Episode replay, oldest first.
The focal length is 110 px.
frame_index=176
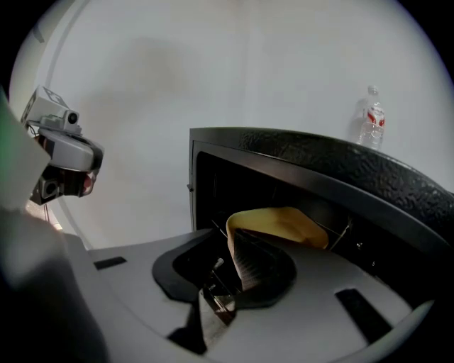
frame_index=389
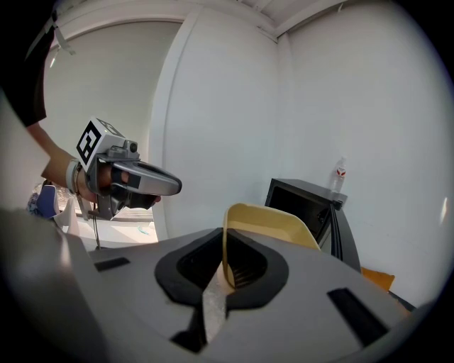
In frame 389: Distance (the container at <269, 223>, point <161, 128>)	746 millimeters
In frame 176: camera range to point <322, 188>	48 millimeters
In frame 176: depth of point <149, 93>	311 millimeters
